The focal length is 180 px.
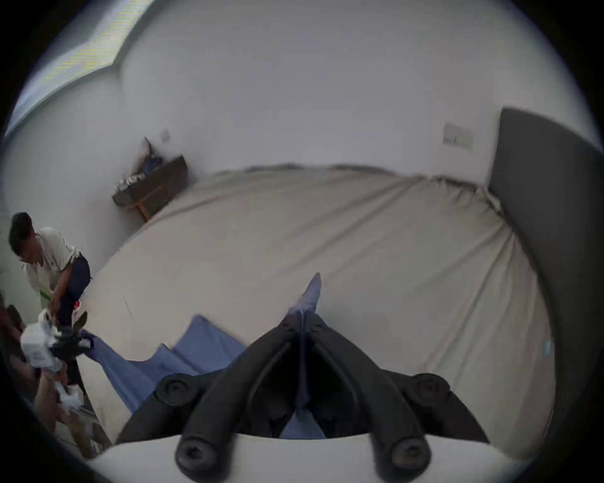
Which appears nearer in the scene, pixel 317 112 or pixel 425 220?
pixel 425 220

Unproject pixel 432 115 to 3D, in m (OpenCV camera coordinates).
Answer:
(0.631, -0.611, 0.564)

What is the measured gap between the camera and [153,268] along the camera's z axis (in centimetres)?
55.5

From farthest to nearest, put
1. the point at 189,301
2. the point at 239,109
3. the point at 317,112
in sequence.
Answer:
the point at 239,109 → the point at 317,112 → the point at 189,301

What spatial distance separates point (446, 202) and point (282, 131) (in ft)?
3.064

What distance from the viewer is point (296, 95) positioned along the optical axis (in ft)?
2.433

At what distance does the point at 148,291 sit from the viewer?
1.528 ft

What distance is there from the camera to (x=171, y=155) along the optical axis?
52.77 inches

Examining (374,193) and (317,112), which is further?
(317,112)

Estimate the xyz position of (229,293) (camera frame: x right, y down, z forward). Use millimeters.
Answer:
(-189, 135, 432)

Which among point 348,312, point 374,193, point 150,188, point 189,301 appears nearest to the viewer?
point 348,312

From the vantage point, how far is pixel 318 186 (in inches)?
32.04

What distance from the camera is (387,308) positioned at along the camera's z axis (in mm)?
339

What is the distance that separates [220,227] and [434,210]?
33.53 inches

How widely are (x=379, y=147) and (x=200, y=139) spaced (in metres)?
1.288

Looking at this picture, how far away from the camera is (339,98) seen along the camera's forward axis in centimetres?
69.4

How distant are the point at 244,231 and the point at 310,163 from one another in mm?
628

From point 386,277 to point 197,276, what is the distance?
1.767ft

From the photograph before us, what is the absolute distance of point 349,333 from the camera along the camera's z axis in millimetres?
317

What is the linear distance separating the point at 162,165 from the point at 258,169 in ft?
2.944

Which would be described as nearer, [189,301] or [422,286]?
[422,286]

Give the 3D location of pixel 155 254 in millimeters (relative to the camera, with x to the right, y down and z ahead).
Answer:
(-656, 55, 626)

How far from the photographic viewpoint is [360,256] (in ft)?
1.513
